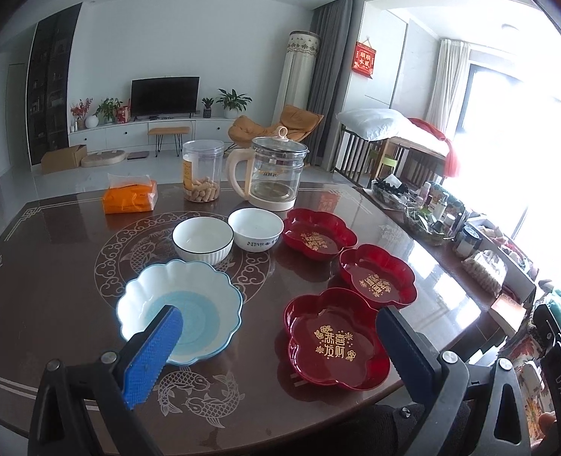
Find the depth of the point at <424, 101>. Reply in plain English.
I'd say 252.9 cm.

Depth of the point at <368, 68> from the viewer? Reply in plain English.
I'd estimate 201.4 cm.

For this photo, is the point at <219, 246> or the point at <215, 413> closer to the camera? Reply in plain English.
The point at <215, 413> is closest.

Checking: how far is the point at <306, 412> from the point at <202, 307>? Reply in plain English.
About 21.3 cm, straight-line.

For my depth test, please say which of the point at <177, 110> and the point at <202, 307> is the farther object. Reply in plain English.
The point at <177, 110>, I'd say.

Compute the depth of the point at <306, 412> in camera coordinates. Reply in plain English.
22.3 cm or so.

